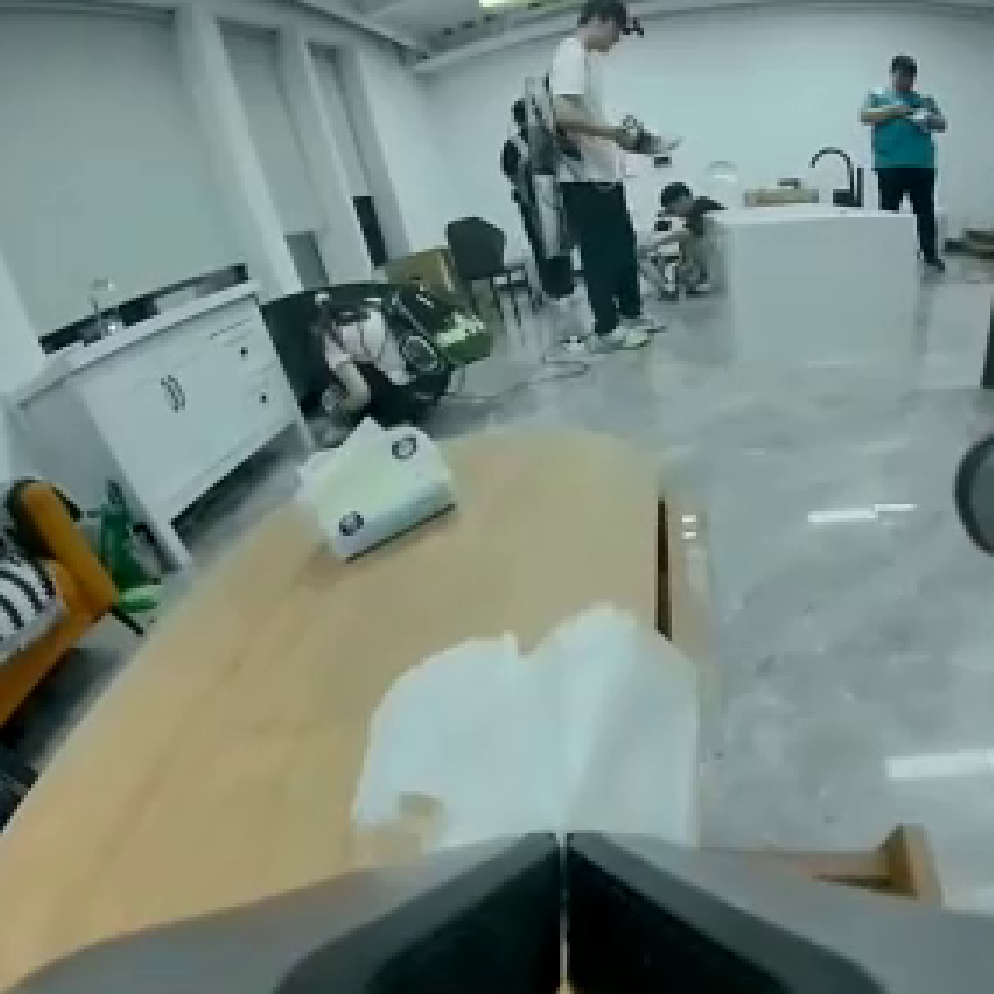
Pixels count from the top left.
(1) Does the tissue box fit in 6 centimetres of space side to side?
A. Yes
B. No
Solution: B.
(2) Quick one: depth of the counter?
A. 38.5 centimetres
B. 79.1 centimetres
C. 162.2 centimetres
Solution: C.
